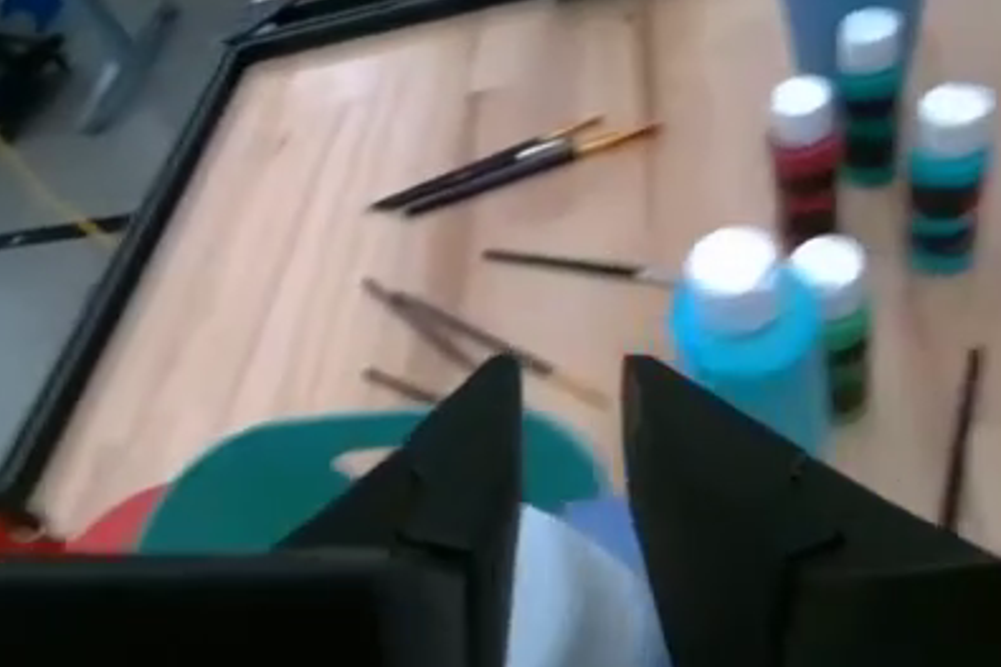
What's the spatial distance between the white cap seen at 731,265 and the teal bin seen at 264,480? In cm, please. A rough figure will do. 21
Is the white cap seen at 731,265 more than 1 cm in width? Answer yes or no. Yes
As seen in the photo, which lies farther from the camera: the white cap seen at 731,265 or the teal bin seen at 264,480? teal bin
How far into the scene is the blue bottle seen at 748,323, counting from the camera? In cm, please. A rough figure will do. 26
